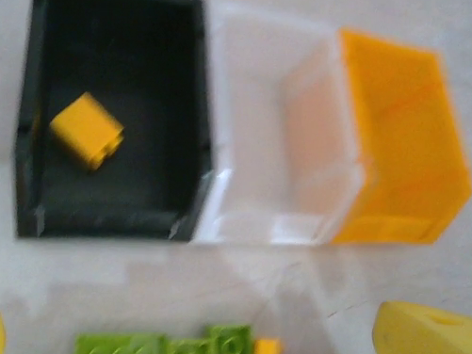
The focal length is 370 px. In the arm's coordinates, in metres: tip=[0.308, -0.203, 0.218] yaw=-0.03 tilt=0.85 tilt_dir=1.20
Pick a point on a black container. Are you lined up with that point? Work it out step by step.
Black container: at (118, 40)
Going straight down, the gripper lands at: (90, 316)
Gap right in the image: about 0.002 m
Gap up in the image: about 0.219 m
Image right, in the arm's axes = (cos(yaw), sin(yaw)) = (cos(-0.03), sin(-0.03)) = (1.000, -0.030)
Image up, in the arm's axes = (-sin(yaw), cos(yaw)) = (0.030, 1.000)
Move = gap right * image right + gap up * image up = 0.002 * (1.000, -0.030) + 0.219 * (0.030, 1.000) = (0.009, 0.219) m
Goal = tip + move = (0.308, -0.203) + (0.009, 0.219) = (0.317, 0.016) m
Distance to move = sqrt(0.009^2 + 0.219^2) = 0.219 m
Lined up (within 0.02 m)? 0.219 >= 0.02, so no
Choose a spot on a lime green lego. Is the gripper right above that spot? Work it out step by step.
Lime green lego: at (233, 341)
Going straight down, the gripper lands at: (90, 316)
Gap right in the image: about 0.103 m
Gap up in the image: about -0.018 m
Image right, in the arm's axes = (cos(yaw), sin(yaw)) = (cos(-0.03), sin(-0.03)) = (1.000, -0.030)
Image up, in the arm's axes = (-sin(yaw), cos(yaw)) = (0.030, 1.000)
Move = gap right * image right + gap up * image up = 0.103 * (1.000, -0.030) + (-0.018) * (0.030, 1.000) = (0.102, -0.021) m
Goal = tip + move = (0.308, -0.203) + (0.102, -0.021) = (0.410, -0.224) m
Distance to move = sqrt(0.102^2 + (-0.021)^2) = 0.104 m
Lined up (within 0.02 m)? 0.104 >= 0.02, so no
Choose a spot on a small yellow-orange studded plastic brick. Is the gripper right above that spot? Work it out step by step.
Small yellow-orange studded plastic brick: at (84, 125)
Going straight down, the gripper lands at: (90, 316)
Gap right in the image: about -0.019 m
Gap up in the image: about 0.130 m
Image right, in the arm's axes = (cos(yaw), sin(yaw)) = (cos(-0.03), sin(-0.03)) = (1.000, -0.030)
Image up, in the arm's axes = (-sin(yaw), cos(yaw)) = (0.030, 1.000)
Move = gap right * image right + gap up * image up = -0.019 * (1.000, -0.030) + 0.130 * (0.030, 1.000) = (-0.015, 0.131) m
Goal = tip + move = (0.308, -0.203) + (-0.015, 0.131) = (0.293, -0.072) m
Distance to move = sqrt((-0.015)^2 + 0.131^2) = 0.132 m
Lined up (within 0.02 m)? 0.132 >= 0.02, so no
